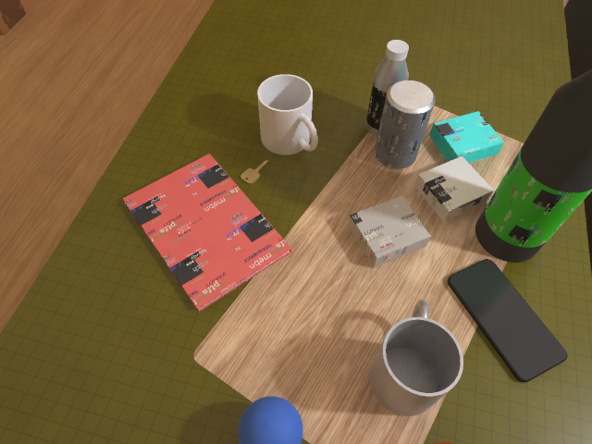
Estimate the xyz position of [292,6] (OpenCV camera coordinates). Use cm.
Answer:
(-0.7, -44.7, 95.8)

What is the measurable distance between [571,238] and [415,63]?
1.358 ft

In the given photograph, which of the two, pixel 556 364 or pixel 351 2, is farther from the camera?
pixel 351 2

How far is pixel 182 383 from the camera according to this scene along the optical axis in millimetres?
534

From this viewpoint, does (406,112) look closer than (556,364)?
No

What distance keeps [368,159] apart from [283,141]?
0.14m

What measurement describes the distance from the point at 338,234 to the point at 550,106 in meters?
0.30

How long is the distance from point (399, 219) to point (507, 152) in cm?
24.9

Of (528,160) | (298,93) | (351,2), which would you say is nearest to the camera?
(528,160)

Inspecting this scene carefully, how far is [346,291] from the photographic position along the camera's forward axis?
0.60 metres

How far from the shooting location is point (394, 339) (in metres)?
0.53

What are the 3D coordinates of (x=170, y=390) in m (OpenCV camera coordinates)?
(-0.143, 0.193, 0.530)

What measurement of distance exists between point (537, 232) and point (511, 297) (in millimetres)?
89

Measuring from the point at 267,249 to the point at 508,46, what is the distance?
0.64 meters

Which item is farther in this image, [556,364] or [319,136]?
[319,136]

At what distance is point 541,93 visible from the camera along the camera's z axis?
2.677 ft

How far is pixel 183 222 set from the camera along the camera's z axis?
2.119 ft

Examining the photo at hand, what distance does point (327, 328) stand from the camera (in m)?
0.57

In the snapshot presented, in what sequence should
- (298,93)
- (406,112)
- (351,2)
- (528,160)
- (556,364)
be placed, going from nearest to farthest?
(528,160), (556,364), (406,112), (298,93), (351,2)

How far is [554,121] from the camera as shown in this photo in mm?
459

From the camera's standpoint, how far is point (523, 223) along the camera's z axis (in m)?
0.56

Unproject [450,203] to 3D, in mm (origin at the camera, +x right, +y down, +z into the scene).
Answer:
(215, -25, 645)

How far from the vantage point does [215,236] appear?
634 mm
